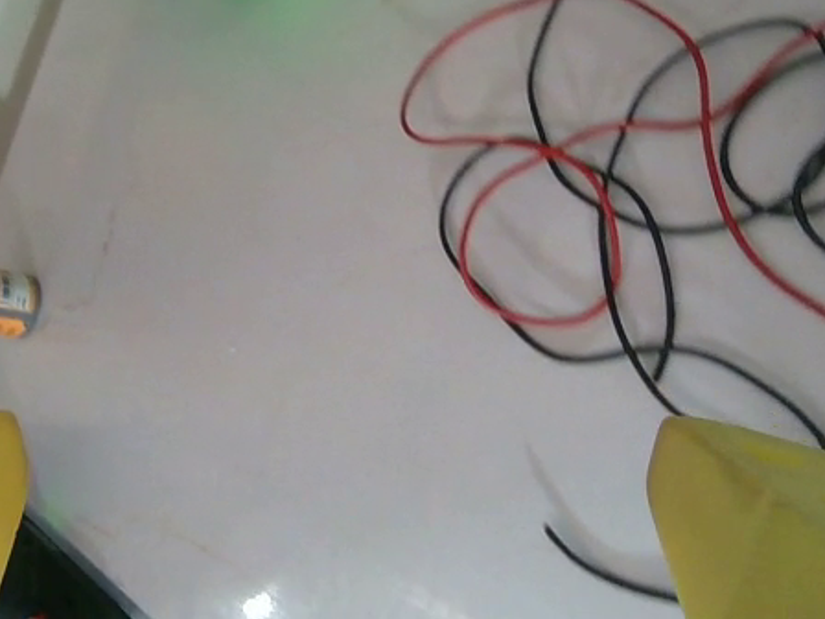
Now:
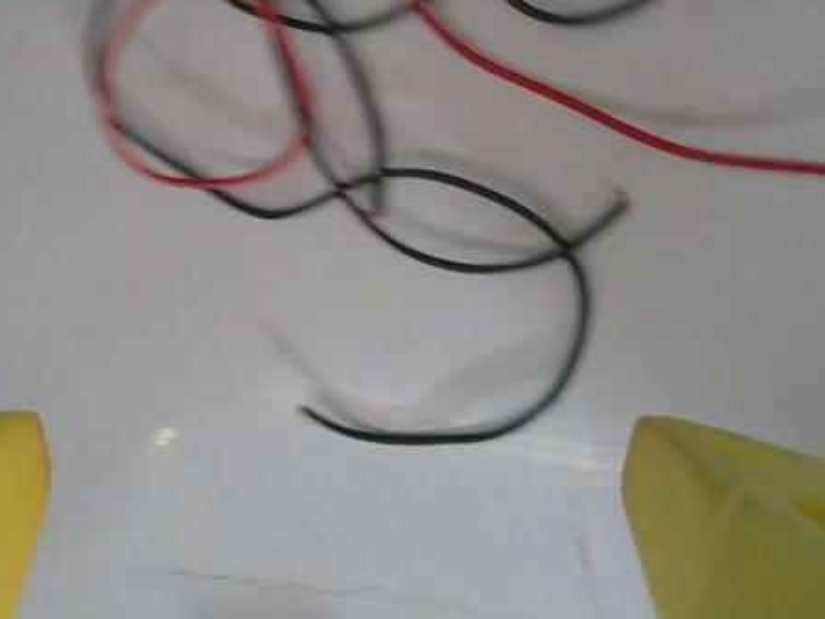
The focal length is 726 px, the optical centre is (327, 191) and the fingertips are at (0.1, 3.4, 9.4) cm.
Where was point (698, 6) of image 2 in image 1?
out of view
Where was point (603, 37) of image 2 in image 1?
out of view
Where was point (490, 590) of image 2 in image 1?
out of view
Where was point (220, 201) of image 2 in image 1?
[516, 335]
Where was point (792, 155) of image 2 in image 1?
out of view
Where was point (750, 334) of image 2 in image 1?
out of view
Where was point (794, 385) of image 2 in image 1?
out of view
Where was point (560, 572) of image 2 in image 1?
out of view
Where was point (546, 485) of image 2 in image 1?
out of view
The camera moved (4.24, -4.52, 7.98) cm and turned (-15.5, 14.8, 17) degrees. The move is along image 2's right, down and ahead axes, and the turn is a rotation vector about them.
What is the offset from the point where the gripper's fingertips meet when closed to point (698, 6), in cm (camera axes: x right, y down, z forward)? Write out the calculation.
Same point in image 1: out of view, so can't triangulate
Depth ~ 20.1 cm
Right of the camera ~ 10.4 cm
Down from the camera ~ -5.2 cm
From the fingertips = (right, down, depth) - fingertips = (10.4, -5.2, 20.1) - (0.1, 3.4, 9.4) = (10.3, -8.6, 10.7) cm
Would closing now pinch that exact spot? no
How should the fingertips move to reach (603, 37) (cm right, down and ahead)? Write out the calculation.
Same point in image 1: out of view, so can't triangulate
Depth ~ 21.2 cm
Right of the camera = (x - centre x) * depth / focal length = (603 - 327) * 21.2 / 726 = 8.1 cm
Down from the camera = (y - centre y) * depth / focal length = (37 - 191) * 21.2 / 726 = -4.5 cm
From the fingertips = (right, down, depth) - fingertips = (8.1, -4.5, 21.2) - (0.1, 3.4, 9.4) = (8.0, -7.9, 11.8) cm
Would closing now pinch that exact spot? no
